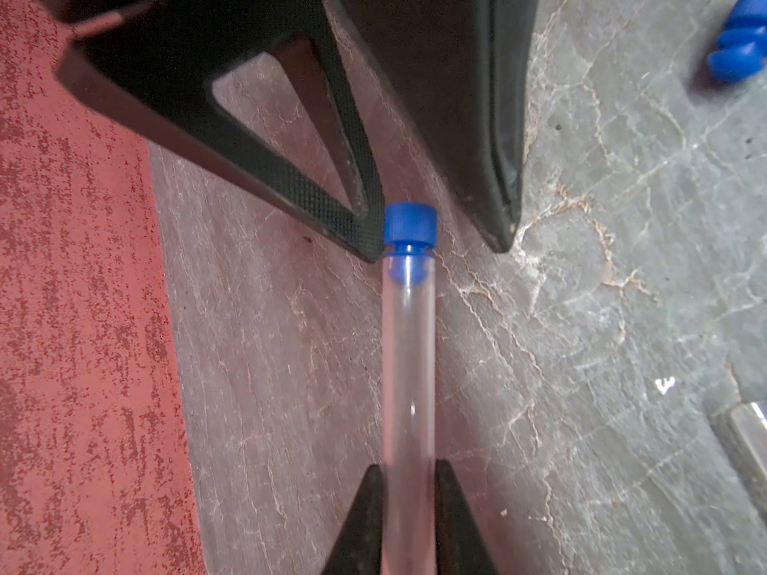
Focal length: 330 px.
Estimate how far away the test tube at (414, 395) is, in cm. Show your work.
Actual span ≈ 1.4 cm
Endpoints: (383, 395), (433, 395)
Apparent span = 433 - 383 = 50 px
Distance = focal length × actual span / apparent span = 330 × 1.4 / 50 = 9.2 cm
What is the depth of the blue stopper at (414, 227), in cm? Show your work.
Actual span ≈ 1.5 cm
Endpoints: (385, 226), (437, 229)
Apparent span = √((437 - 385)² + (229 - 226)²) = 52 px
Distance = focal length × actual span / apparent span = 330 × 1.5 / 52 = 9.5 cm
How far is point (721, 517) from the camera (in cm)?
9.9
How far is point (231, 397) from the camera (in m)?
0.29
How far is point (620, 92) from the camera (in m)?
0.11
